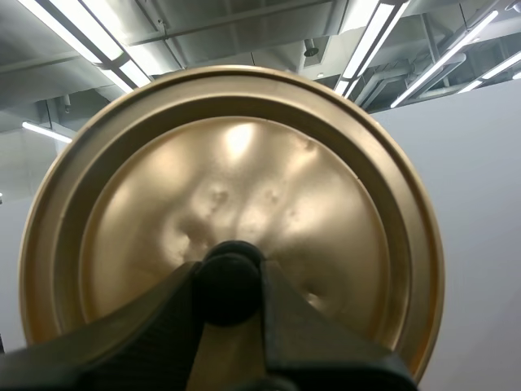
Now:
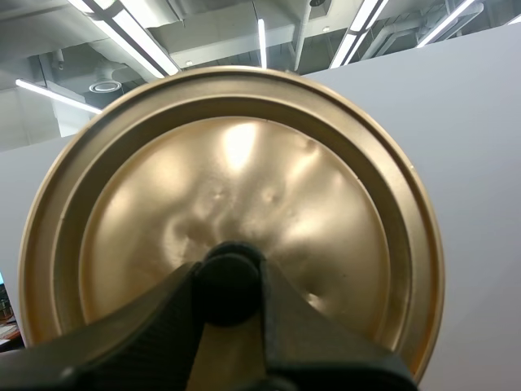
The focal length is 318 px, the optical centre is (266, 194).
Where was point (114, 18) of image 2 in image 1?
[120, 67]
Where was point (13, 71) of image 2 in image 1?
[20, 114]
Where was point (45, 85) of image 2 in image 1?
[50, 127]
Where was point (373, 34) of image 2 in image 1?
[364, 80]
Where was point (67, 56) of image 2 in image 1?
[73, 101]
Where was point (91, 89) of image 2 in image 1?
hidden
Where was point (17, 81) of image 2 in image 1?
[23, 124]
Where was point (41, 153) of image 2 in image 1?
hidden
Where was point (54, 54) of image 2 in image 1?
[62, 99]
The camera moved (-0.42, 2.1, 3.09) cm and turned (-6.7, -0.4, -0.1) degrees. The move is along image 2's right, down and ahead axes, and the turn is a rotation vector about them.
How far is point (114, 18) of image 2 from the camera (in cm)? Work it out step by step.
In image 1: (120, 67)
Lens distortion: small
Corrected for the turn = (120, 67) rotated by (6.7, 0.4, 0.1) degrees = (115, 22)
Parallax in y = 22 - 18 = 4 px, too small to triangulate
Estimated depth: about 290.4 cm
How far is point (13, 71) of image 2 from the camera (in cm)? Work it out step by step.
In image 1: (20, 114)
Lens distortion: small
Corrected for the turn = (20, 114) rotated by (6.7, 0.4, 0.1) degrees = (15, 73)
Parallax in x = 15 - 13 = 2 px, too small to triangulate
Estimated depth: about 364.4 cm
